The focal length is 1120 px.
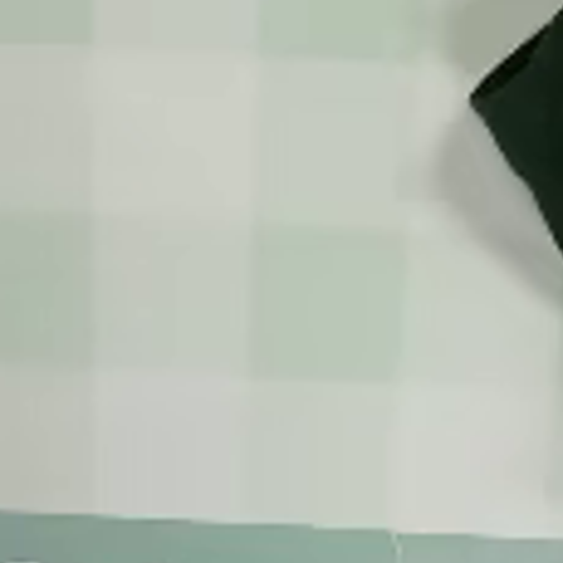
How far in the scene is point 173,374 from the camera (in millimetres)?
301

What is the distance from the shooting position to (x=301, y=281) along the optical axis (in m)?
0.295

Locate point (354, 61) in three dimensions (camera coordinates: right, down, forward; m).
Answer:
(0.018, -0.054, 0.286)

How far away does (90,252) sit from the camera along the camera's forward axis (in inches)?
11.68

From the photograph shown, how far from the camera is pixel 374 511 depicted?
0.304 m

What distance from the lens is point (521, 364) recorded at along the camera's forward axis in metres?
0.296

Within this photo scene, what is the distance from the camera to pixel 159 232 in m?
0.295

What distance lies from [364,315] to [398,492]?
0.050 m

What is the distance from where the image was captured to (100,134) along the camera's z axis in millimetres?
292

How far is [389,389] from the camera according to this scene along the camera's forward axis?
0.299 m

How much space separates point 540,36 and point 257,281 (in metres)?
0.093

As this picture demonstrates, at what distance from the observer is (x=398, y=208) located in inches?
11.47

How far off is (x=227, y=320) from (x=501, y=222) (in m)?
0.076

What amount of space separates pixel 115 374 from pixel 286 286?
0.052 meters

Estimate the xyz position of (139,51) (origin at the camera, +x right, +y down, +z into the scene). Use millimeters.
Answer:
(-35, -57, 289)

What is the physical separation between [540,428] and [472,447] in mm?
19

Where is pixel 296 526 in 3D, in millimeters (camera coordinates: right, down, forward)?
(4, 67, 303)

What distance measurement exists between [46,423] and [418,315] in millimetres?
104
